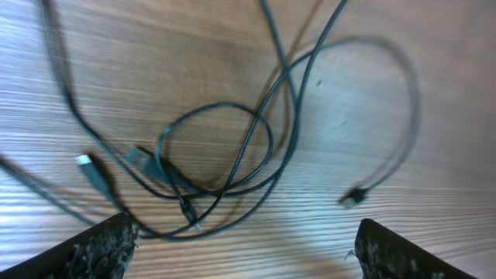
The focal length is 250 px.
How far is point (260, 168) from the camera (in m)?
0.231
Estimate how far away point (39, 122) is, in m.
0.159
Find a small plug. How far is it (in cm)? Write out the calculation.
Pixel: (355, 196)
Edges: (344, 207), (362, 189)
Size in the image = √((362 - 344)² + (207 - 189)²) = 25 px
Real size ≈ 3.0 cm
Depth = focal length · real size / size in the image = 250 · 3.0 / 25 = 30.0 cm
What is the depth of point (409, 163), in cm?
31.2
